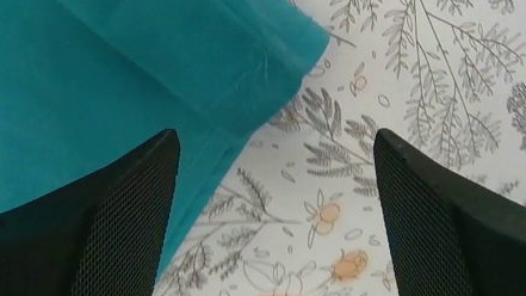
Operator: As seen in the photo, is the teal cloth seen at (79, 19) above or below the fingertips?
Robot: Above.
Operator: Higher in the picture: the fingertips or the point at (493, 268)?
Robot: The fingertips.
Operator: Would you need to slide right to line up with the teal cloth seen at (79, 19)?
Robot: No.
